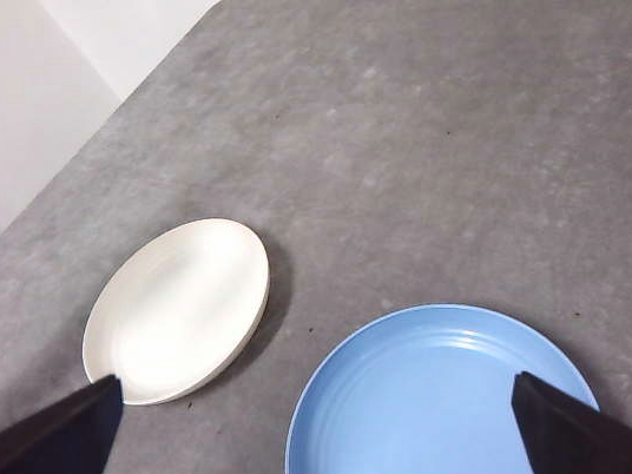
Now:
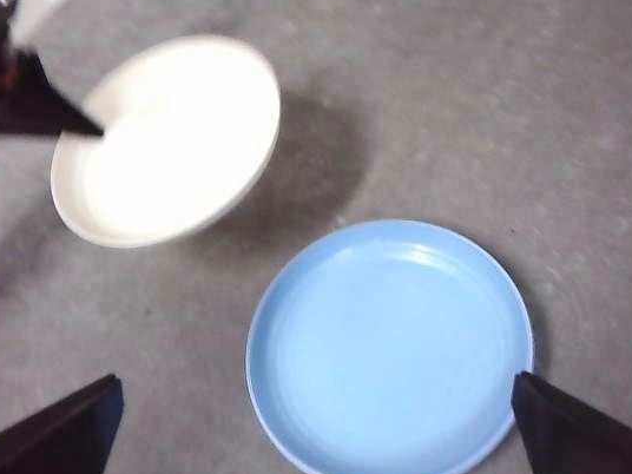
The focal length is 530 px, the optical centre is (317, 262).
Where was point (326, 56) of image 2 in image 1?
[367, 137]
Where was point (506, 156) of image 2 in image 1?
[562, 230]
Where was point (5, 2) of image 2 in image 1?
moved
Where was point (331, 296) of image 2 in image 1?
[378, 389]
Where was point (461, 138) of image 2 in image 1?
[511, 213]
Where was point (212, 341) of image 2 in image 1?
[254, 438]
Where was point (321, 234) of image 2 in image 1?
[366, 319]
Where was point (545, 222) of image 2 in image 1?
[613, 302]
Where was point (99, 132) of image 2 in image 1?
moved
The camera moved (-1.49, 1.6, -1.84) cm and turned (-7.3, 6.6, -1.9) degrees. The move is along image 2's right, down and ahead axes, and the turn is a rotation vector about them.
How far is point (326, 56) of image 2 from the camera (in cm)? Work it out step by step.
Same point in image 1: (367, 137)
Lens distortion: small
Corrected for the turn = (367, 137) rotated by (7.3, -6.6, 1.9) degrees = (312, 65)
Shift in x = 312 - 326 = -14 px
Pixels from centre = 312 - 317 = -5 px
Depth = (focal length · move right - pixels from centre · move ahead) / shift = (530 · (-1.49) - (-5) · (-1.84)) / (-14) = (-789.7 - 9.2) / (-14) = -798.9 / (-14) = 57.1 cm
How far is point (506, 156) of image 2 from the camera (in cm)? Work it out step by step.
Same point in image 1: (562, 230)
Lens distortion: small
Corrected for the turn = (562, 230) rotated by (7.3, -6.6, 1.9) degrees = (496, 171)
Shift in y = 171 - 156 = 15 px
Pixels from centre = 171 - 262 = -91 px
Depth = (focal length · move down - pixels from centre · move ahead) / shift = (530 · 1.6 - (-91) · (-1.84)) / 15 = (848 - 167.44) / 15 = 680.56 / 15 = 45.4 cm
